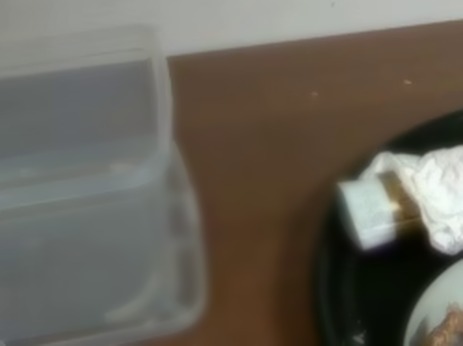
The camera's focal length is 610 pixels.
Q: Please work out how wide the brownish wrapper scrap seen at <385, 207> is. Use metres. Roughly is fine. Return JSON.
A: {"result_m": 0.04}
